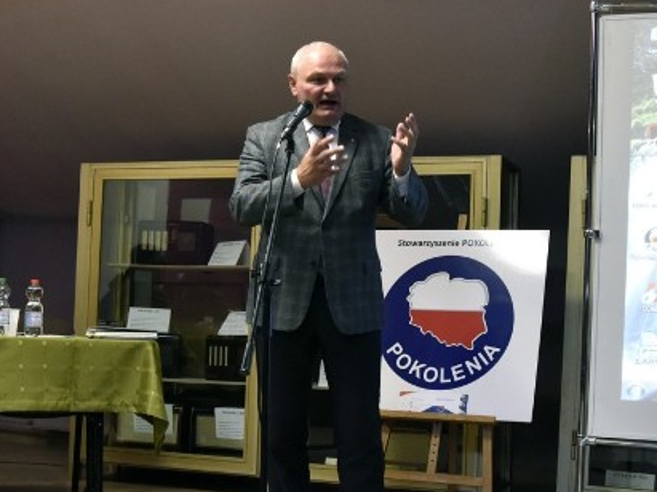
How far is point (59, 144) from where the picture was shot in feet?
19.4

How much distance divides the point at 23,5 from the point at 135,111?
0.82 meters

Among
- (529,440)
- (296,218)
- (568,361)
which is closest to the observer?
(296,218)

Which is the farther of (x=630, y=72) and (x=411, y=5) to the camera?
(x=411, y=5)

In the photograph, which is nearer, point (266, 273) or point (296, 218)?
point (266, 273)

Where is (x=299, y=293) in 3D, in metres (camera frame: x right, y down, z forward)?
(-0.08, 0.13, 3.02)

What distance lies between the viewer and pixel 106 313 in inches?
211

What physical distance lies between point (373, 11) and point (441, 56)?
0.38 m

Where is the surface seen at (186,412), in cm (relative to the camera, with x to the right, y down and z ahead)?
(-67, 79, 517)

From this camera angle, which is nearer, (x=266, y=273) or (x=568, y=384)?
(x=266, y=273)

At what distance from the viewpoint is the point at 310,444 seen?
198 inches

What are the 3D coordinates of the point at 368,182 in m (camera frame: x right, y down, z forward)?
(0.11, -0.18, 3.08)

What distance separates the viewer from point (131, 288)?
17.9 feet

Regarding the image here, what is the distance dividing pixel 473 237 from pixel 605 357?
2.97 feet

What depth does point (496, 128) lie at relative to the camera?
5.06 meters

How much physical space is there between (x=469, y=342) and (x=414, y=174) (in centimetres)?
118

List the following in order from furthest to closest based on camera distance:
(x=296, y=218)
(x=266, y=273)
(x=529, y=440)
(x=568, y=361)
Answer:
1. (x=529, y=440)
2. (x=568, y=361)
3. (x=296, y=218)
4. (x=266, y=273)

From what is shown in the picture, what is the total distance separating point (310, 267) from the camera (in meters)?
3.03

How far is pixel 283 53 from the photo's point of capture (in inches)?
192

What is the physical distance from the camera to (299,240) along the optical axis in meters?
3.05

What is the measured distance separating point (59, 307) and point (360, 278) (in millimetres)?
4164

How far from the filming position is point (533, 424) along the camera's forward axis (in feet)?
18.4

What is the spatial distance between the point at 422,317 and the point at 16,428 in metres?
3.75
